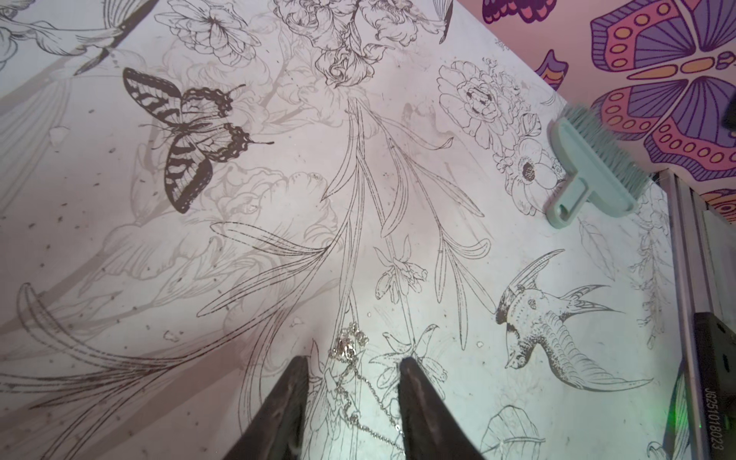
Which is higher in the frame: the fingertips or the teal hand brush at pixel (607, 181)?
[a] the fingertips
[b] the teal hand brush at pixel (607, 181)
[b] the teal hand brush at pixel (607, 181)

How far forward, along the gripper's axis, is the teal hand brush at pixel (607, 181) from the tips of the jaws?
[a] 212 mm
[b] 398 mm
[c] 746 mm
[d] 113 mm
[a] 212 mm

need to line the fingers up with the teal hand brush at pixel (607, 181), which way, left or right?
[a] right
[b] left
[a] right

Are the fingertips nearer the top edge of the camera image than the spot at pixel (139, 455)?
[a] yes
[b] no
[a] yes

